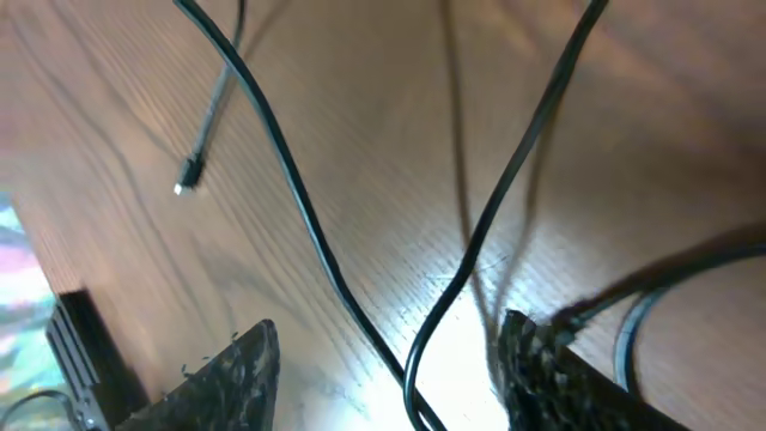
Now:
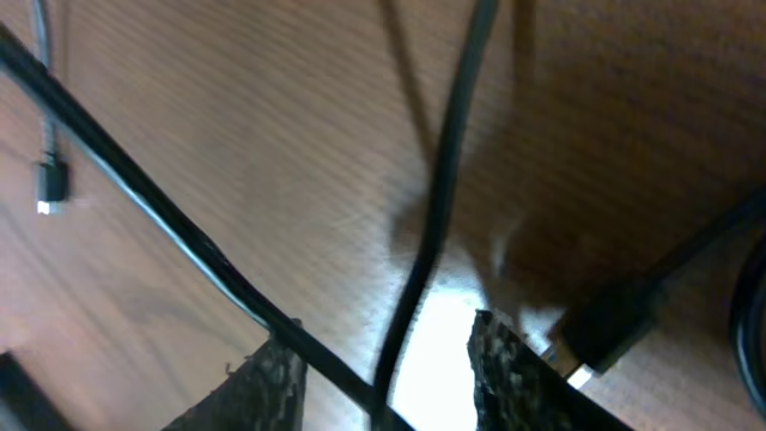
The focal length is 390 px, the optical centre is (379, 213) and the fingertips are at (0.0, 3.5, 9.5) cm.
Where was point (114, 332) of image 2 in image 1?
[196, 291]
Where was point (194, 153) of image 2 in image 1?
[311, 181]
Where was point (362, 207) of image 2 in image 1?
[418, 241]
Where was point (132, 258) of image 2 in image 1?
[234, 239]
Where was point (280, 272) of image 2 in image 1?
[350, 272]
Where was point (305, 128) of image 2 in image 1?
[393, 184]
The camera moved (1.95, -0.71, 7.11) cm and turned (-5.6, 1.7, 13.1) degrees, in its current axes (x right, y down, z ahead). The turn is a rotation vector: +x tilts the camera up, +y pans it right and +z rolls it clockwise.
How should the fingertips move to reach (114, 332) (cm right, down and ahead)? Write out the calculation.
In image 1: (196, 291)
Lens distortion: small
Corrected for the turn = (196, 291) rotated by (5.6, -1.7, -13.1) degrees = (204, 293)
Parallax in x = 204 - 114 = 90 px
Pixels from centre = 204 - 379 = -175 px
Depth = (focal length * move right - pixels from centre * move ahead) / parallax = (390 * 1.95 - (-175) * 7.11) / 90 = (760.5 - (-1244.25)) / 90 = 2004.75 / 90 = 22.3 cm
Right of the camera ≈ -15.4 cm
Down from the camera ≈ 6.8 cm
From the fingertips = (right, down, depth) - fingertips = (-15.4, 6.8, 22.3) - (0.0, 3.5, 9.5) = (-15.4, 3.3, 12.8) cm
Between the fingers? no
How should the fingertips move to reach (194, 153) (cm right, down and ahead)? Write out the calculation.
In image 1: (311, 181)
Lens distortion: small
Corrected for the turn = (311, 181) rotated by (5.6, -1.7, -13.1) degrees = (288, 160)
Parallax in x = 288 - 194 = 94 px
Pixels from centre = 288 - 379 = -91 px
Depth = (focal length * move right - pixels from centre * move ahead) / parallax = (390 * 1.95 - (-91) * 7.11) / 94 = (760.5 - (-647.01)) / 94 = 1407.51 / 94 = 15.0 cm
Right of the camera = (x - centre x) * depth / focal length = (194 - 379) * 15.0 / 390 = -7.1 cm
Down from the camera = (y - centre y) * depth / focal length = (153 - 213) * 15.0 / 390 = -2.3 cm
From the fingertips = (right, down, depth) - fingertips = (-7.1, -2.3, 15.0) - (0.0, 3.5, 9.5) = (-7.1, -5.8, 5.5) cm
Between the fingers? no
